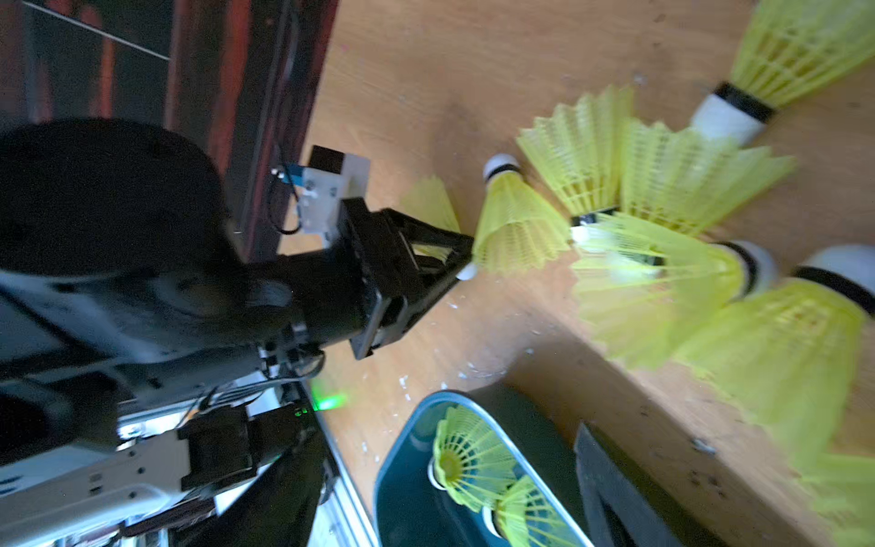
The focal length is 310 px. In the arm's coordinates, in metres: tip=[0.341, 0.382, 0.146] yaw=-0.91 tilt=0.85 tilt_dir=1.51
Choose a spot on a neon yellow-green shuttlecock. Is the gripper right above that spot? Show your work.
Neon yellow-green shuttlecock: at (572, 145)
Going straight down, the gripper lands at: (577, 365)
Gap right in the image: about 0.014 m
Gap up in the image: about 0.116 m
Image right, in the arm's axes = (cos(yaw), sin(yaw)) = (cos(-0.91), sin(-0.91)) = (0.614, -0.790)
Image up, in the arm's axes = (-sin(yaw), cos(yaw)) = (0.790, 0.614)
Move = gap right * image right + gap up * image up = 0.014 * (0.614, -0.790) + 0.116 * (0.790, 0.614) = (0.100, 0.060) m
Target = tip + move = (0.341, 0.382) + (0.100, 0.060) = (0.441, 0.442) m
Length of the move = sqrt(0.100^2 + 0.060^2) = 0.117 m
Lined up (within 0.02 m)? 0.117 >= 0.02, so no
